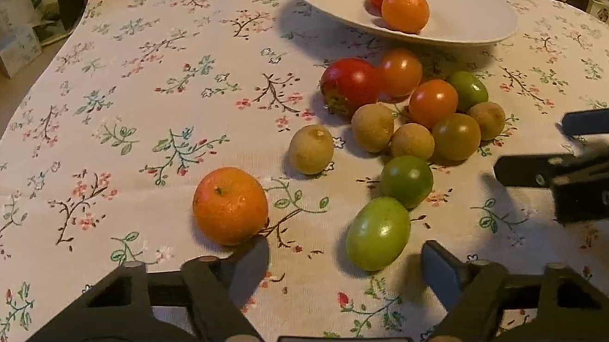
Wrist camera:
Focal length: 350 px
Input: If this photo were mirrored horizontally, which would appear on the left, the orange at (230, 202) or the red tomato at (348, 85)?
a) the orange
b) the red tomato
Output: b
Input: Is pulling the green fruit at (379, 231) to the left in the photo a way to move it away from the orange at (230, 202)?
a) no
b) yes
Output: a
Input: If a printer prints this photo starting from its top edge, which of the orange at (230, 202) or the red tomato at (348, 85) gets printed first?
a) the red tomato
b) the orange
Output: a
